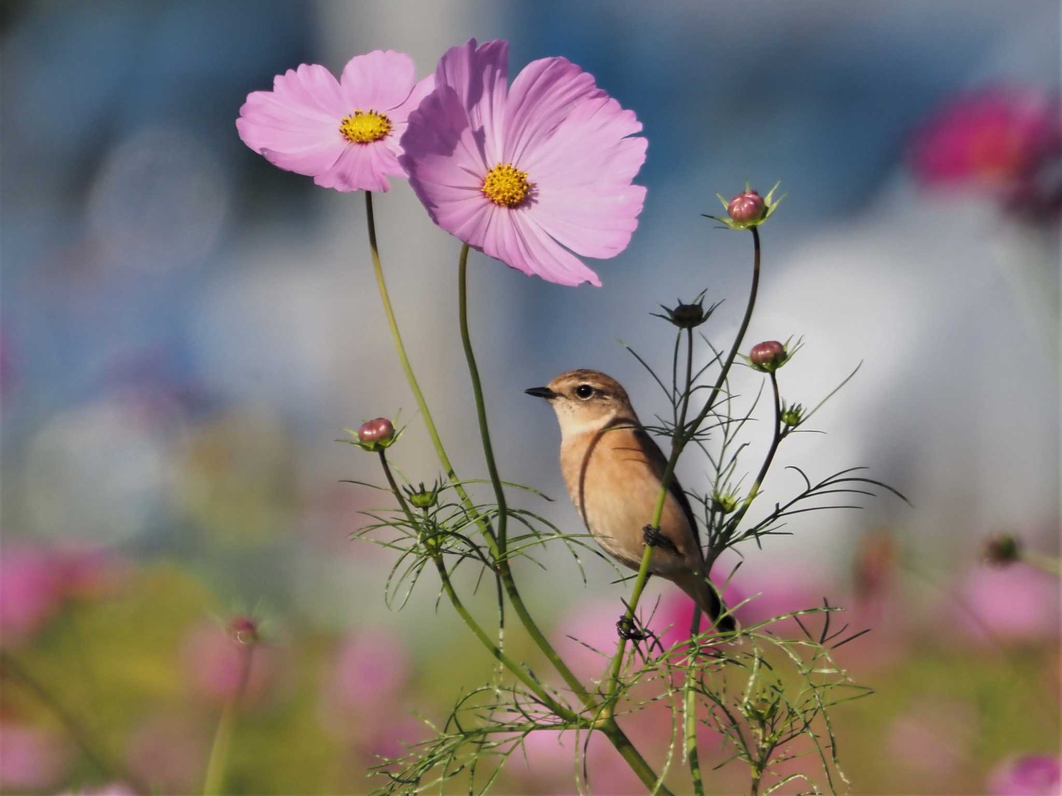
How far into the scene is the flower stem at 450,467, counting from the camera?
(a) 34.4 inches (b) 117.1 inches (c) 63.5 inches (d) 18.6 inches
d
Please report the distance between the lens and the pink cosmos flower at 526,162.
(a) 40.2 inches (b) 19.9 inches
b
Depth estimate for pixel 514,81, please.
(a) 19.5 inches (b) 28.1 inches
a
How far away from the viewer does pixel 373,142 sit?
(a) 30.8 inches (b) 8.4 inches (c) 12.9 inches (d) 19.9 inches
d
